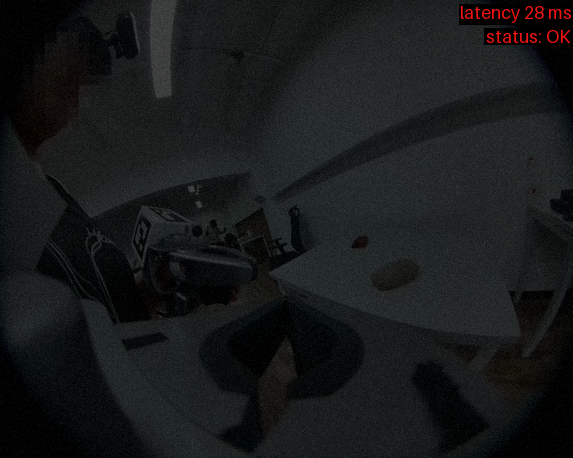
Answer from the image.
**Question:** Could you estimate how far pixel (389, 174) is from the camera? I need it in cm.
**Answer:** about 93 cm

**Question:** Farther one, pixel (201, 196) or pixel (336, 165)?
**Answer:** pixel (201, 196)

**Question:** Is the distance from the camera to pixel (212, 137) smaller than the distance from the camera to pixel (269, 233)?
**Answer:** yes

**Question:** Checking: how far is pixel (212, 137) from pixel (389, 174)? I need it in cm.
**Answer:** about 305 cm

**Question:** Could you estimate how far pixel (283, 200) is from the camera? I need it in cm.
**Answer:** about 250 cm

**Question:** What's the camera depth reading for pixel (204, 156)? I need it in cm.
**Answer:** about 217 cm

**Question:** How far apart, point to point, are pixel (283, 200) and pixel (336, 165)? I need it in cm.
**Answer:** about 131 cm

